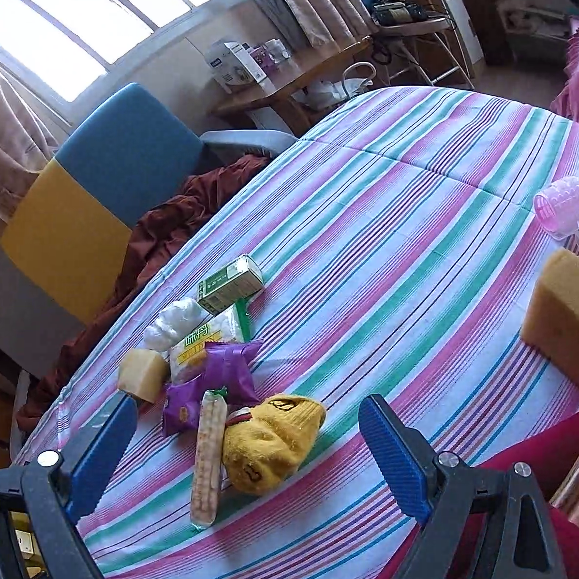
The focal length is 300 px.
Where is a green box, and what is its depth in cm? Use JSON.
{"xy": [231, 284], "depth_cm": 31.3}
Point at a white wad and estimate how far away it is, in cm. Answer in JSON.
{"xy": [173, 323], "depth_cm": 33.7}
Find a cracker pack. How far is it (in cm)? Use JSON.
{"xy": [207, 458], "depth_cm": 18.3}
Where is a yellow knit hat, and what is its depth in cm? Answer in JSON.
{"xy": [272, 446], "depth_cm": 17.0}
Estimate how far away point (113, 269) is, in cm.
93.1
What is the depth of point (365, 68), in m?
0.686
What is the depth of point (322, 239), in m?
0.304
